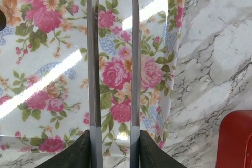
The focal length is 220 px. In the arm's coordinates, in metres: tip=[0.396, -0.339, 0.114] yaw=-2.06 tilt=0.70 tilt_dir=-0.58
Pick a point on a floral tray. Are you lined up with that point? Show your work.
Floral tray: at (36, 84)
Where the gripper would land if lowered vertically: (112, 109)
Error right in the image ~ -0.077 m
Error up in the image ~ 0.028 m
Image right, in the arm's axes = (cos(yaw), sin(yaw)) = (cos(-2.06), sin(-2.06)) = (-0.470, -0.883)
Image up, in the arm's axes = (-sin(yaw), cos(yaw)) = (0.883, -0.470)
Move = error right * image right + error up * image up = -0.077 * (-0.470, -0.883) + 0.028 * (0.883, -0.470) = (0.061, 0.055) m
Goal = tip + move = (0.396, -0.339) + (0.061, 0.055) = (0.457, -0.284) m
Length of the move = sqrt(0.061**2 + 0.055**2) = 0.082 m
Lined up (within 0.02 m)? 0.082 >= 0.02, so no
